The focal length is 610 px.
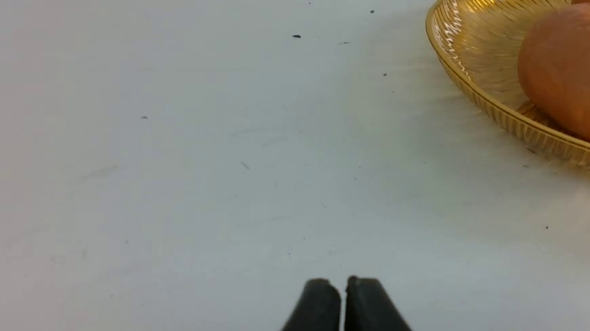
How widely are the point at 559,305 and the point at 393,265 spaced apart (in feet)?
0.236

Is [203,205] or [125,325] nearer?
[125,325]

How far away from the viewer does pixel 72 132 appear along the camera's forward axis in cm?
36.1

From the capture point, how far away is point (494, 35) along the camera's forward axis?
39.2cm

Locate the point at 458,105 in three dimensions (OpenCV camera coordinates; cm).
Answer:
(9.8, -3.6, 36.1)

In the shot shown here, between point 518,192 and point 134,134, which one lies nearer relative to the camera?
point 518,192

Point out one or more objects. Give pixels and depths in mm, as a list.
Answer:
- amber plate (475, 56): 376 mm

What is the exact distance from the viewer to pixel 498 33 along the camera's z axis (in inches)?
15.53

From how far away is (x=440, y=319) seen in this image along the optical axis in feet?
0.829

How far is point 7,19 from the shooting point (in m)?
0.465

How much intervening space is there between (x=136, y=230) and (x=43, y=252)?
42 millimetres

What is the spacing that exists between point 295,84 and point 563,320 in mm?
210

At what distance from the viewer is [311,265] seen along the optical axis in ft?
0.912

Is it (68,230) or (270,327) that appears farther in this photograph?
(68,230)

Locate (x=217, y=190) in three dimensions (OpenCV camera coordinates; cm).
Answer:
(-4.0, 1.3, 31.8)

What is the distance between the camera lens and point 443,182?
1.025ft

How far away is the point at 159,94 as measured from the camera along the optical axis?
1.264 ft

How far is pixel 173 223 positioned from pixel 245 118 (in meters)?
0.087
